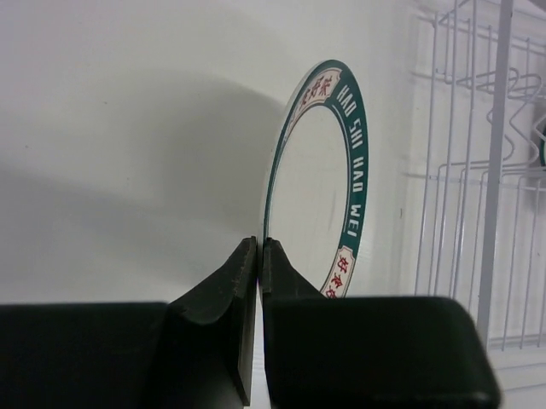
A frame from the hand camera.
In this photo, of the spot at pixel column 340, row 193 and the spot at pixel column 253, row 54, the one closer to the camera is the spot at pixel column 340, row 193.
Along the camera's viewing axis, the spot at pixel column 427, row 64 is 0.365 metres out.
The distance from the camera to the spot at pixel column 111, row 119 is 0.268 metres.
